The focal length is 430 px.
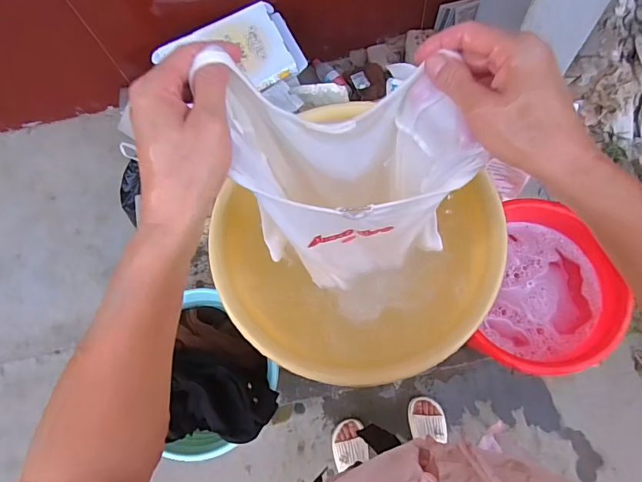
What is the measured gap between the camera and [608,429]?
1.36 m

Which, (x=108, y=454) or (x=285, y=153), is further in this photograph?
(x=285, y=153)

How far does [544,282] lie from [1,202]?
6.373 ft

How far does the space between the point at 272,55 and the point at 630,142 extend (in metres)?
1.36

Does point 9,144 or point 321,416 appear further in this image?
point 9,144

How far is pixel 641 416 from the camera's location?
52.80 inches

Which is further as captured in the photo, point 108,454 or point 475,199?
point 475,199

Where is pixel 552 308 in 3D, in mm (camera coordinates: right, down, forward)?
(466, 136, 872)

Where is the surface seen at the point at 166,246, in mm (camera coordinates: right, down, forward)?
(-103, 3, 290)

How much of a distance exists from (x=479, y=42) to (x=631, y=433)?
1530 mm

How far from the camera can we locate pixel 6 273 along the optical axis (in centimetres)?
169.9

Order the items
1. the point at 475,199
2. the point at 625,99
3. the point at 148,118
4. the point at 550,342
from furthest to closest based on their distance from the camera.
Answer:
the point at 625,99 → the point at 550,342 → the point at 475,199 → the point at 148,118

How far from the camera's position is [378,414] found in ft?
4.71

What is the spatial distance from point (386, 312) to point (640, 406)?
1.24 meters

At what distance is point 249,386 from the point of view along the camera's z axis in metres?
0.89

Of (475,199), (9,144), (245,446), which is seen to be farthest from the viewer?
(9,144)

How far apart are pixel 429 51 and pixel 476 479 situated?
0.32 m

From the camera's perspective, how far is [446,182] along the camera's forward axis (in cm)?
38.4

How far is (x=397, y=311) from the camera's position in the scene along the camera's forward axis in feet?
1.97

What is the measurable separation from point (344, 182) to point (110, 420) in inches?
12.93

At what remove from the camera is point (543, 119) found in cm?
28.3

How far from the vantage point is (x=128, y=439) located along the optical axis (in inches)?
12.36

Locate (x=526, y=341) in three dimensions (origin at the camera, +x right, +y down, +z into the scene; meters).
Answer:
(0.406, 0.199, 0.859)
